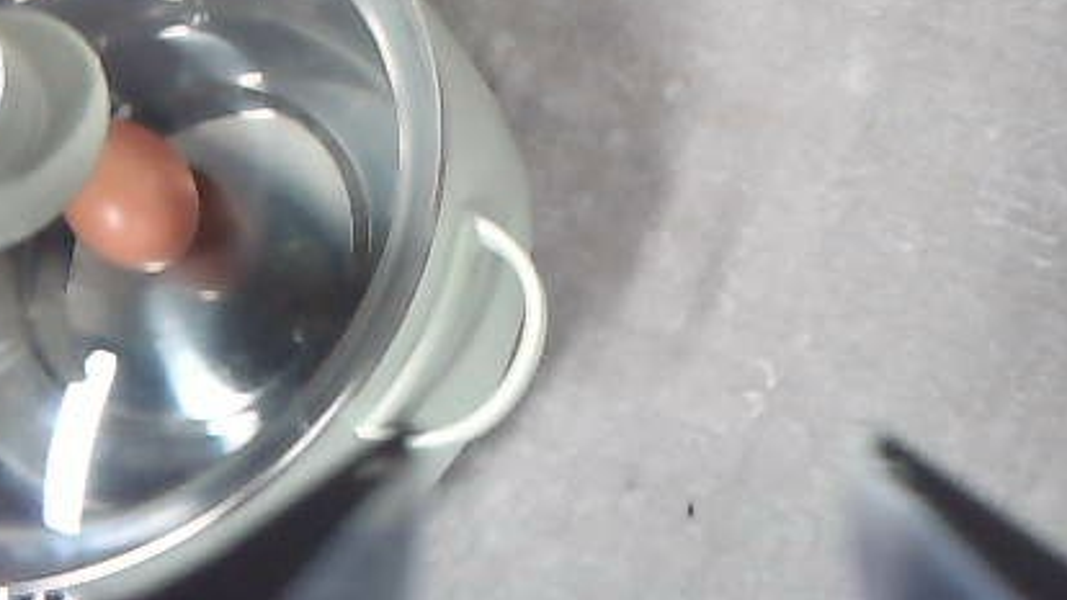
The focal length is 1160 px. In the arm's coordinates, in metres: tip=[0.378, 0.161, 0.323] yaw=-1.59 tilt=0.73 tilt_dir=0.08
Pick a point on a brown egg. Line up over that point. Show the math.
Brown egg: pixel (135, 202)
Going straight down, the gripper lands at: (703, 593)
Gap right in the picture: about -0.184 m
Gap up in the picture: about 0.118 m
Picture right, in the arm's axes = (cos(yaw), sin(yaw)) = (cos(-1.59), sin(-1.59)) = (-0.019, -1.000)
Picture up, in the arm's axes = (-sin(yaw), cos(yaw)) = (1.000, -0.019)
Move = gap right * picture right + gap up * picture up = -0.184 * (-0.019, -1.000) + 0.118 * (1.000, -0.019) = (0.121, 0.182) m
Target = tip + move = (0.378, 0.161) + (0.121, 0.182) = (0.499, 0.343) m
Length of the move = sqrt(0.121^2 + 0.182^2) = 0.219 m
Lined up before moving (within 0.02 m)? 0.219 >= 0.02, so no
